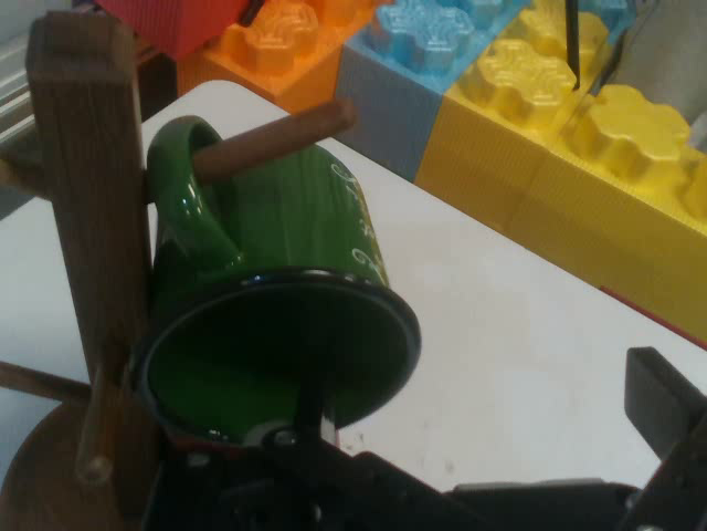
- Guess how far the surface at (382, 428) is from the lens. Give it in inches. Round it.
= 18
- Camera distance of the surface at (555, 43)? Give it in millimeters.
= 905
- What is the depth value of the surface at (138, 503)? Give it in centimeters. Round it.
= 35
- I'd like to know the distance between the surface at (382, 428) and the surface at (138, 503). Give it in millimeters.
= 166
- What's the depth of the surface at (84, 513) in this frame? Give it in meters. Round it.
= 0.36
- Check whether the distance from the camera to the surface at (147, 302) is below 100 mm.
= No.
